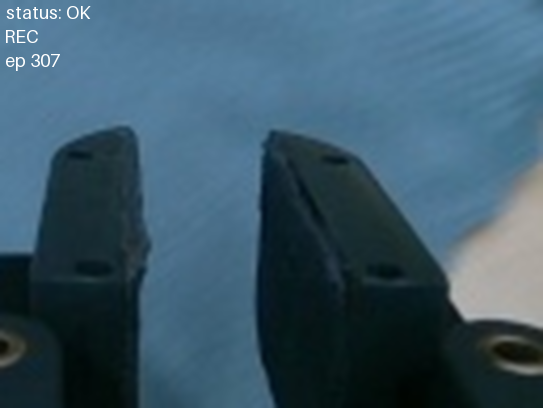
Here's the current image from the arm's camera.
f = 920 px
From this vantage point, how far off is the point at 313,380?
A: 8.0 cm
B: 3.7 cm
A: 8.0 cm
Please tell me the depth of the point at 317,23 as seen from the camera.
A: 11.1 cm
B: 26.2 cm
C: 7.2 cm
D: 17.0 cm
D: 17.0 cm
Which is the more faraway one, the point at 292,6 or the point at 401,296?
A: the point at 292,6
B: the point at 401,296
A: the point at 292,6
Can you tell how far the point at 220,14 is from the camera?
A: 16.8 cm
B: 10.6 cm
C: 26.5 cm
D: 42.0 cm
A: 16.8 cm
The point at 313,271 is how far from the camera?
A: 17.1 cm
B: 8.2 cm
B: 8.2 cm
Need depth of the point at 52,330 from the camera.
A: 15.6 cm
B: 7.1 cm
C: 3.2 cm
B: 7.1 cm
